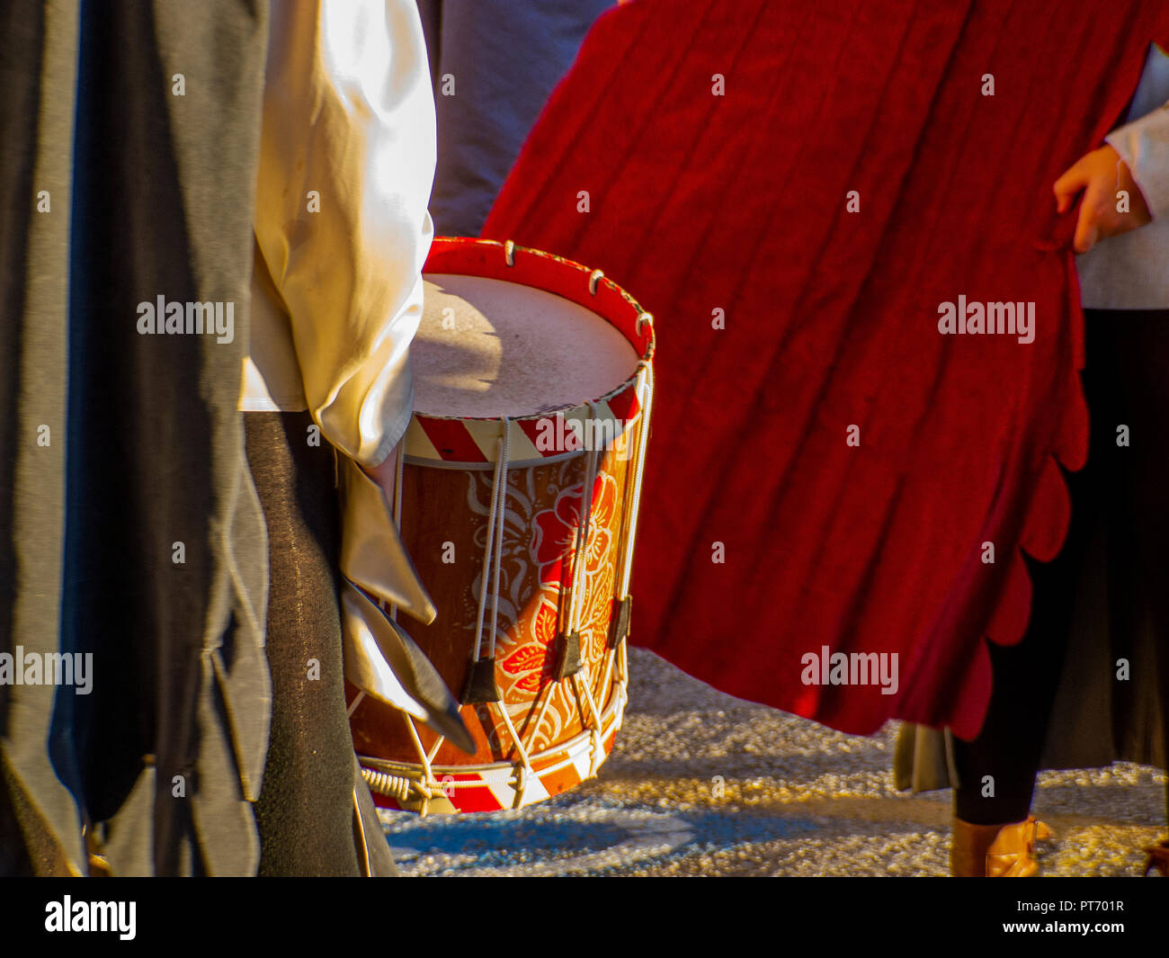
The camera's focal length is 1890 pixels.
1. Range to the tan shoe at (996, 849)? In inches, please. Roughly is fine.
83 in
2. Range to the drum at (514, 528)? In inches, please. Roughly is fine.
67 in
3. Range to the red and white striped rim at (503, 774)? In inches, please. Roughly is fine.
70 in
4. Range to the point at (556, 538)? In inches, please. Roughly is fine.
68 in
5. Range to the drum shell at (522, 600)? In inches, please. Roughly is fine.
68 in
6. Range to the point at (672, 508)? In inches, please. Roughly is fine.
82 in
